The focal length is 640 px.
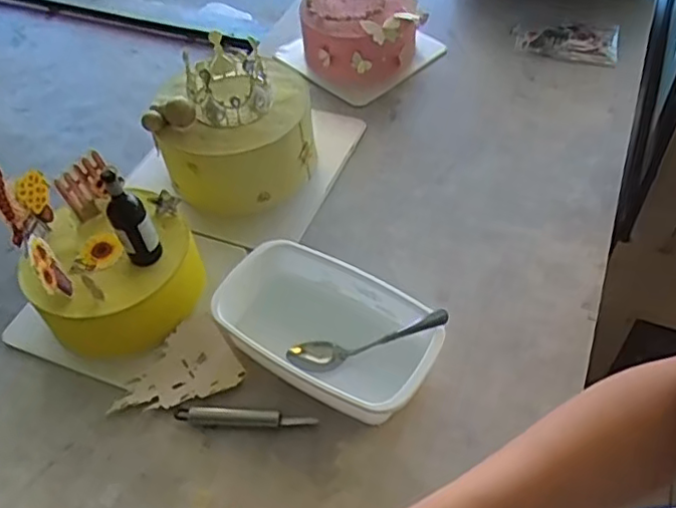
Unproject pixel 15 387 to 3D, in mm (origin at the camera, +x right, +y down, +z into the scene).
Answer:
(-338, 139, 683)

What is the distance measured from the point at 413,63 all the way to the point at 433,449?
63.2 cm

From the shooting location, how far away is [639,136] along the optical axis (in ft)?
3.248

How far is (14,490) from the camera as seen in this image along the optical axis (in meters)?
0.607

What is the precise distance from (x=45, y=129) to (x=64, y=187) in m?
1.608

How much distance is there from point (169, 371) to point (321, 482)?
19.8 centimetres

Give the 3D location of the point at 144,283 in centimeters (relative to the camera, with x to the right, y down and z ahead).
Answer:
(-19.6, 3.0, 65.3)

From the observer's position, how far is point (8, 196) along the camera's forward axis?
2.148ft

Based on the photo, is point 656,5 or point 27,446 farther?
point 656,5

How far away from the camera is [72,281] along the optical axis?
2.113 feet

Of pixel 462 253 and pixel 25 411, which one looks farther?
pixel 462 253

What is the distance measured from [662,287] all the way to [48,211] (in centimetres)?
81.1

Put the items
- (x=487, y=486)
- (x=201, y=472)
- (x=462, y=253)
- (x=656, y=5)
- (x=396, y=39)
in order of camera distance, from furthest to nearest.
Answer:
(x=656, y=5) → (x=396, y=39) → (x=462, y=253) → (x=201, y=472) → (x=487, y=486)

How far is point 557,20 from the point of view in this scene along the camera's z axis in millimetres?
1134

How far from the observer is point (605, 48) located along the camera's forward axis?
100.4cm

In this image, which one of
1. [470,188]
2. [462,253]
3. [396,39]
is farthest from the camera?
[396,39]

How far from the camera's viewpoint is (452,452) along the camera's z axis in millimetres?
612

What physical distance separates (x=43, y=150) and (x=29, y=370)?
1340 mm

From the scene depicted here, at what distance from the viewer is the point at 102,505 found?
0.600 metres

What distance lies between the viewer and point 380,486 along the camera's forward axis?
0.606 m

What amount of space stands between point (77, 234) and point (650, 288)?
30.27 inches

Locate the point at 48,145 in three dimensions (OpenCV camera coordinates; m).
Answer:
(-0.836, -0.316, 1.870)

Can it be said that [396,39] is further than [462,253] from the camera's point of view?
Yes
